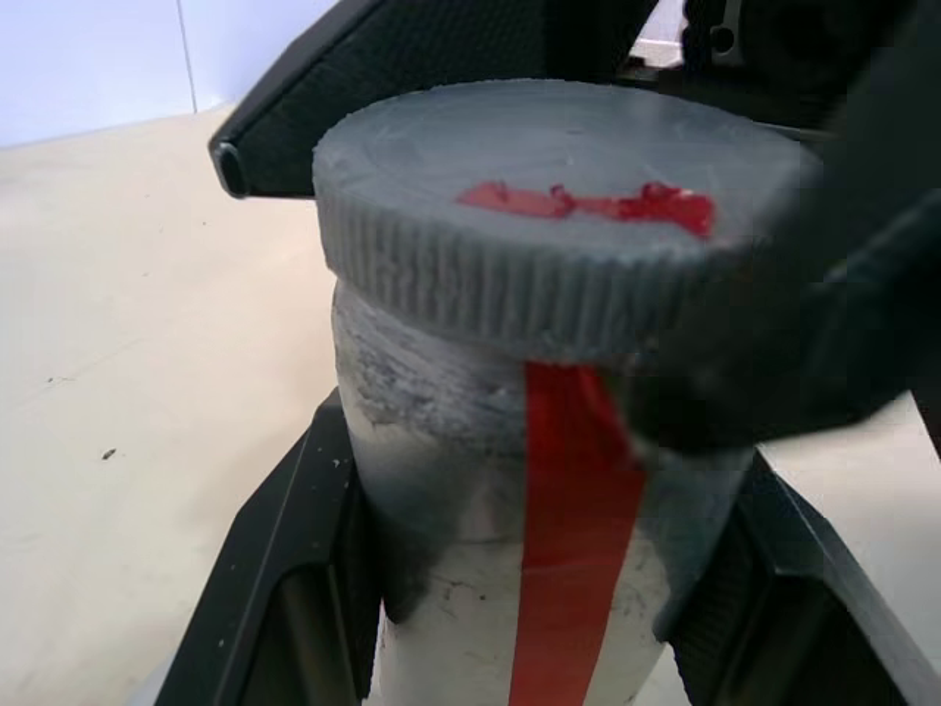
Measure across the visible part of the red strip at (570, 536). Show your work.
True span ≈ 1.0 cm
Edge pixels: (525, 534), (628, 540)
Apparent span = √((628 − 525)² + (540 − 534)²) = 103 px
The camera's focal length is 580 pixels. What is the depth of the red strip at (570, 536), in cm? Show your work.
Distance from the camera = focal length × true span ÷ apparent span = 580 × 1.0 ÷ 103 = 5.6 cm
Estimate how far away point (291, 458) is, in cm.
6.9
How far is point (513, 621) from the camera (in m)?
0.06
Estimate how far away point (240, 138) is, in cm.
6.4
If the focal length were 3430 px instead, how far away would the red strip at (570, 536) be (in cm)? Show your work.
Distance from the camera = focal length × true span ÷ apparent span = 3430 × 1.0 ÷ 103 = 33.3 cm
